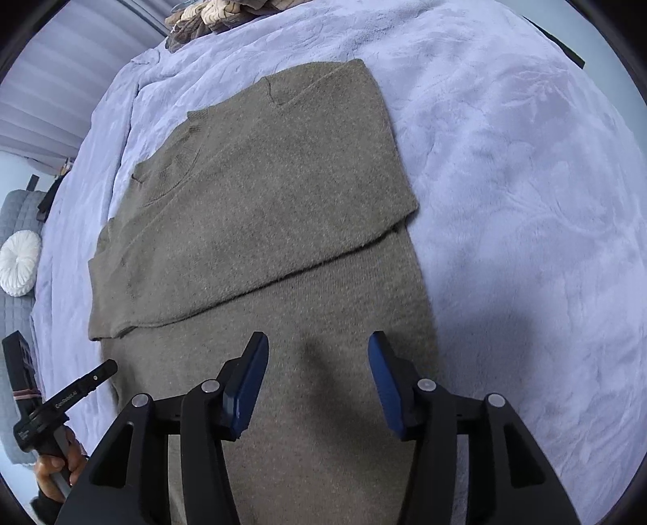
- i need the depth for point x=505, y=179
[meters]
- 0.105 m
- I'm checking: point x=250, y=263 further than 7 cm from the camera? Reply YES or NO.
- YES
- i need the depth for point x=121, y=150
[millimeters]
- 345 mm
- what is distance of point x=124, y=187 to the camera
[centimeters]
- 26.5 cm
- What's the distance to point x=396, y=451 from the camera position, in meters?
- 0.108 m
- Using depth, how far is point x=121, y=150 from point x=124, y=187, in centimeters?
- 19.7 cm
